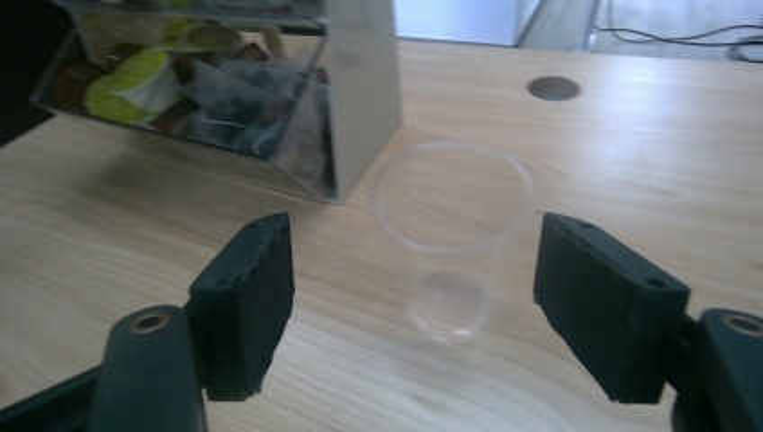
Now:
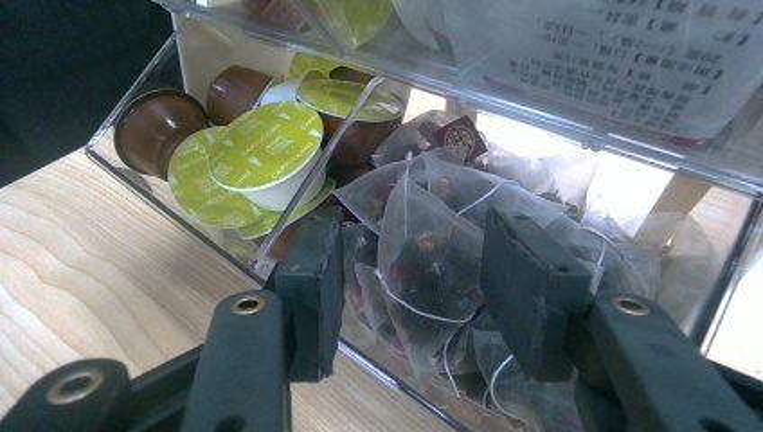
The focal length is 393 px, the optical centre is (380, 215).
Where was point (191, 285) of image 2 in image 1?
[119, 185]
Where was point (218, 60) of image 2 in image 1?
[111, 43]
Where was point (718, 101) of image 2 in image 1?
out of view
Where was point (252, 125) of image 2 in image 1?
[130, 64]
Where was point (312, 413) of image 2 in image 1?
[195, 220]
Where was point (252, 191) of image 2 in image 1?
[131, 93]
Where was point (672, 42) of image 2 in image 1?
out of view
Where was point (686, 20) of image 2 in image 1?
out of view
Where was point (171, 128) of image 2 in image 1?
[83, 81]
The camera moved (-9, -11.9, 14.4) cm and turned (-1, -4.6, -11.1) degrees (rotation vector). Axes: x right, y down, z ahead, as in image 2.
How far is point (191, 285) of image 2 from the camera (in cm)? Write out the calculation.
In image 1: (119, 185)
Lens distortion: small
With the camera's turn undone = (119, 185) rotated by (1, 4.6, 11.1) degrees = (172, 135)
Shift in y = 135 − 285 = -150 px
Pixels from centre = 135 − 215 = -80 px
Depth = (focal length × move down − pixels from centre × move ahead) ÷ shift = (393 × (-11.9) − (-80) × 14.4) ÷ (-150) = (-4676.7 − (-1152)) ÷ (-150) = -3524.7 ÷ (-150) = 23.5 cm
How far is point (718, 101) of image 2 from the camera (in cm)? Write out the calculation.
In image 1: out of view, so can't triangulate
Estimated depth ≈ 7.6 cm
